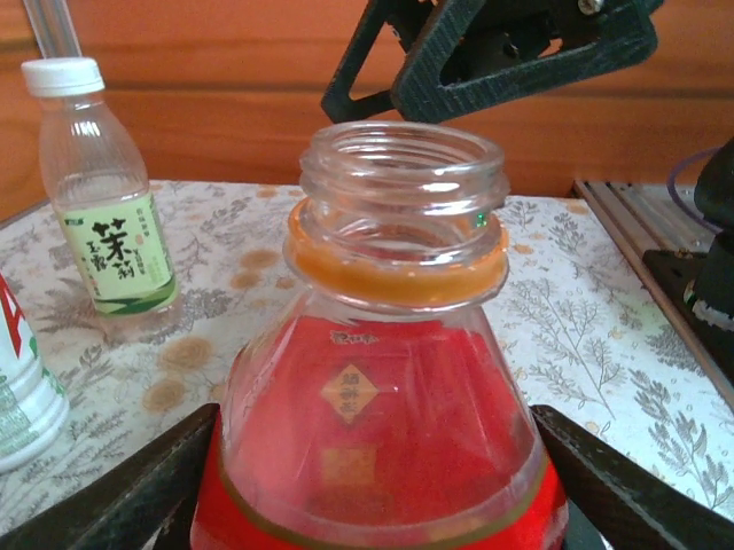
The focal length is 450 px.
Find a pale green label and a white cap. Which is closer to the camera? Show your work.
Pale green label: at (116, 240), depth ~ 30.4 cm
White cap: at (54, 77), depth ~ 25.6 cm
Depths: 25.6 < 30.4
Answer: white cap
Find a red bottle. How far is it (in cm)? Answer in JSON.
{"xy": [375, 429], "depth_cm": 7.0}
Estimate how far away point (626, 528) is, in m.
0.061
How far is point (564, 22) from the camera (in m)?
0.141
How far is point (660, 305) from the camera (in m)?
0.392
